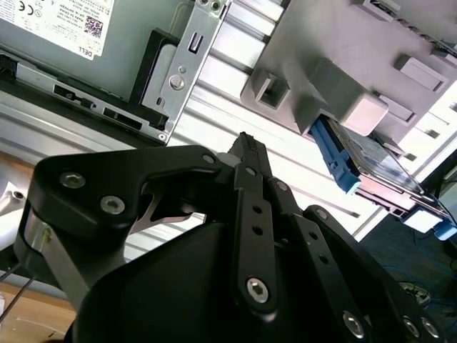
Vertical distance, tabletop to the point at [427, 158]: 0.0 centimetres
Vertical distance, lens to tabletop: 34.2 centimetres
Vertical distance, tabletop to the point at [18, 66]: 16.3 centimetres
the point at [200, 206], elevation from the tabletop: 25.8 centimetres
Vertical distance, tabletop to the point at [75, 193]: 28.7 centimetres
